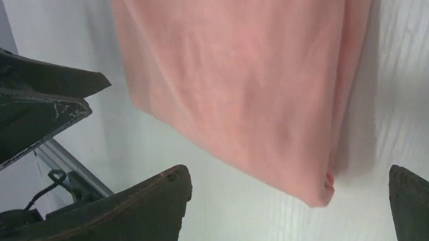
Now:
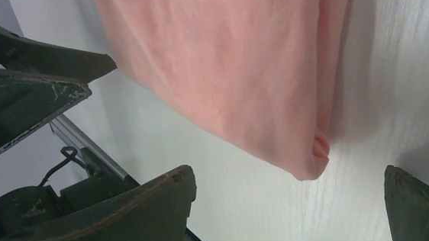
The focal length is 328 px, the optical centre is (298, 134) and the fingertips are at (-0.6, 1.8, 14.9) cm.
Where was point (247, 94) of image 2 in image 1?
[271, 134]
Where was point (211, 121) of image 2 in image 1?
[232, 154]
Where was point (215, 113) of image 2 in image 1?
[238, 147]
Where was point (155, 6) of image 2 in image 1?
[186, 53]
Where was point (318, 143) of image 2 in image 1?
[326, 177]
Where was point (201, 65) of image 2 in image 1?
[227, 107]
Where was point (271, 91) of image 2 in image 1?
[290, 133]
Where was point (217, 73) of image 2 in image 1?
[244, 115]
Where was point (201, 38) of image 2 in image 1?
[230, 85]
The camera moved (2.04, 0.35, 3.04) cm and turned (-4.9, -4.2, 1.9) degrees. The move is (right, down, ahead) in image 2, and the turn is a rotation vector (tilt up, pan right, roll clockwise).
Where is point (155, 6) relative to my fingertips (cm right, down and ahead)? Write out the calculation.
Match in image 1: (186, 53)
Lens distortion: small
Corrected for the turn = (186, 53) rotated by (4.9, 4.2, -1.9) degrees = (207, 28)
Parallax in x = 207 − 155 = 52 px
Pixels from centre = 207 − 298 = -91 px
Depth = (focal length × move right − pixels from centre × move ahead) ÷ parallax = (328 × 2.04 − (-91) × 3.04) ÷ 52 = (669.12 − (-276.64)) ÷ 52 = 945.76 ÷ 52 = 18.2 cm
Right of the camera = (x − centre x) × depth ÷ focal length = (155 − 298) × 18.2 ÷ 328 = -7.9 cm
Down from the camera = (y − centre y) × depth ÷ focal length = (6 − 134) × 18.2 ÷ 328 = -7.1 cm
Offset = (right, down, depth) − fingertips = (-7.9, -7.1, 18.2) − (-0.6, 1.8, 14.9) = (-7.3, -8.9, 3.3) cm
Between the fingers? no
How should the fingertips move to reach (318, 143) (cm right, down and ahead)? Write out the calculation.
Match in image 1: (326, 177)
Lens distortion: small
Corrected for the turn = (326, 177) rotated by (4.9, 4.2, -1.9) degrees = (351, 148)
Parallax in x = 351 − 318 = 33 px
Pixels from centre = 351 − 298 = 53 px
Depth = (focal length × move right − pixels from centre × move ahead) ÷ parallax = (328 × 2.04 − 53 × 3.04) ÷ 33 = (669.12 − 161.12) ÷ 33 = 508 ÷ 33 = 15.4 cm
Right of the camera = (x − centre x) × depth ÷ focal length = (318 − 298) × 15.4 ÷ 328 = 0.9 cm
Down from the camera = (y − centre y) × depth ÷ focal length = (143 − 134) × 15.4 ÷ 328 = 0.4 cm
Offset = (right, down, depth) − fingertips = (0.9, 0.4, 15.4) − (-0.6, 1.8, 14.9) = (1.5, -1.4, 0.5) cm
Between the fingers? maybe
